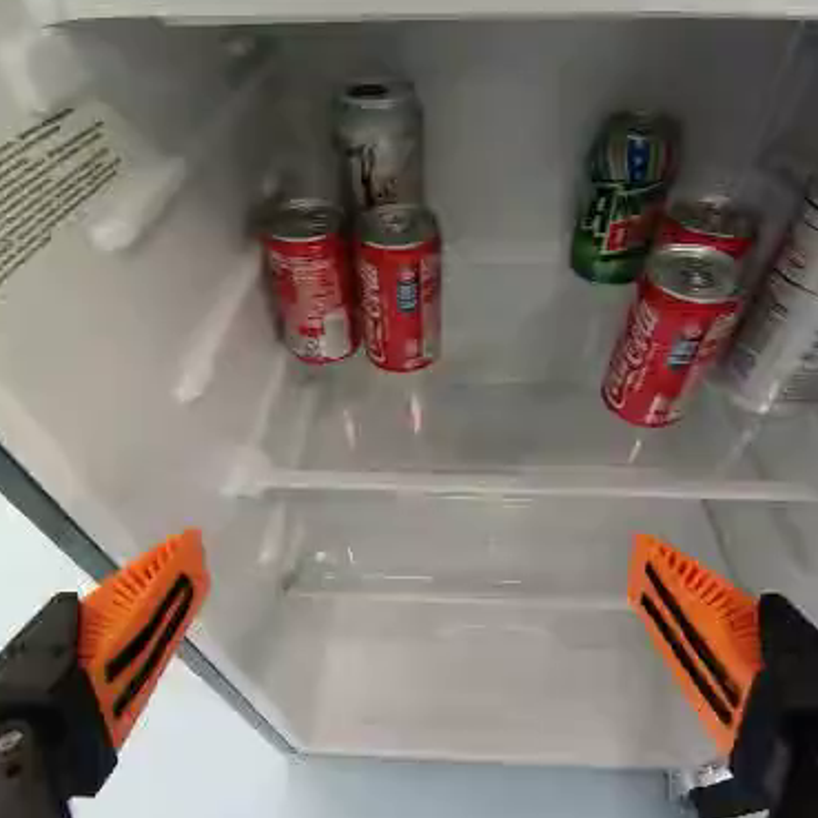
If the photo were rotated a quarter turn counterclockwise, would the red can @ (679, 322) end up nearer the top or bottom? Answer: top
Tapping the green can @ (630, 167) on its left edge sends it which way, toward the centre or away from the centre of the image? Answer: away from the centre
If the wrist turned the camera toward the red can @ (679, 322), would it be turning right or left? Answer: right
